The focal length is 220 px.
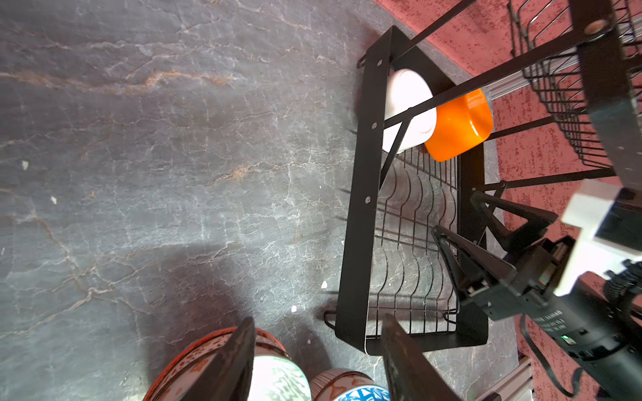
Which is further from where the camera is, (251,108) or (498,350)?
(498,350)

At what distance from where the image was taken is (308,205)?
29.7 cm

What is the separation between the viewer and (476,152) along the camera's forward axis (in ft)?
1.481

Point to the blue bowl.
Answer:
(362, 395)

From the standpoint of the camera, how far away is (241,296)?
9.42 inches

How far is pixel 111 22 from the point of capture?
0.208 m

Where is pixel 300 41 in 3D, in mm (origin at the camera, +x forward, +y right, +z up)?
(321, -26, 209)

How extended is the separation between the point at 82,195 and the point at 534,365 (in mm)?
970

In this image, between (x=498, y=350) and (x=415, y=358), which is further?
(x=498, y=350)

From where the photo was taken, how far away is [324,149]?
1.054 feet

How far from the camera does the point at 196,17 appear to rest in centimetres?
24.9

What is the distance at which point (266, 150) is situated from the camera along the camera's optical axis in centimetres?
27.4

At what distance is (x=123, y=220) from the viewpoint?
196 millimetres

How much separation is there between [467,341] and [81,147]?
52.5 cm

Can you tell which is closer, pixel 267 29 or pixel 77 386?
pixel 77 386

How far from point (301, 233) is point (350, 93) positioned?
22.6cm

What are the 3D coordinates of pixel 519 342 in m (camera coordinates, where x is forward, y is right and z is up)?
(0.615, 0.548, -0.366)

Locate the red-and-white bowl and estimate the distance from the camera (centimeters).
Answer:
(188, 355), 15.9 centimeters

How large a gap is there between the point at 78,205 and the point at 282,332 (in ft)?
0.721

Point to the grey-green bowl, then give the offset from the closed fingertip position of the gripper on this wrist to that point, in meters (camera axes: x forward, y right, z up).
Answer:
(277, 379), offset (0.066, -0.028, -0.068)
